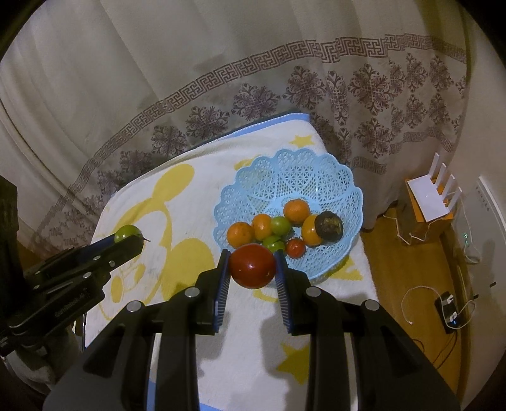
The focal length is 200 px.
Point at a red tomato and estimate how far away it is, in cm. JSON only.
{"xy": [252, 264], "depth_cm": 10.6}
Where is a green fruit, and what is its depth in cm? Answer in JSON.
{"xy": [280, 224], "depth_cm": 26.4}
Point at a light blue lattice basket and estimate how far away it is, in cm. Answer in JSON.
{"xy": [264, 186], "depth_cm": 33.6}
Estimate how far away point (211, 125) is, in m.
0.549
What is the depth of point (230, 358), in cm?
21.3
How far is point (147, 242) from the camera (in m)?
0.417
